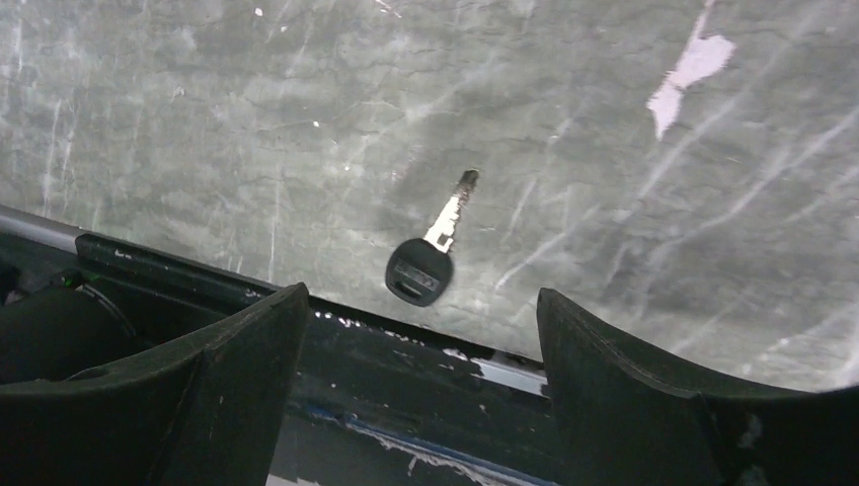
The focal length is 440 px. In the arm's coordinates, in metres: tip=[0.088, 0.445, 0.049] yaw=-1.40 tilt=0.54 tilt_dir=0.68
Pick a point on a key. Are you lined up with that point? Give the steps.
Key: pixel (418, 272)
Going straight down, the gripper lands at: (448, 253)
Offset right in the image ≈ -0.012 m
Offset up in the image ≈ -0.008 m
Image right, in the arm's axes = (cos(yaw), sin(yaw)) = (cos(-1.40), sin(-1.40)) = (0.170, -0.985)
Image up, in the arm's axes = (-sin(yaw), cos(yaw)) = (0.985, 0.170)
Move = offset right × image right + offset up × image up = -0.012 × (0.170, -0.985) + (-0.008) × (0.985, 0.170) = (-0.010, 0.010) m
Goal = tip + move = (0.088, 0.445) + (-0.010, 0.010) = (0.078, 0.455) m
Distance to move = √((-0.010)² + 0.010²) = 0.014 m
Lined up (within 0.02 m)? 0.014 < 0.02, so yes
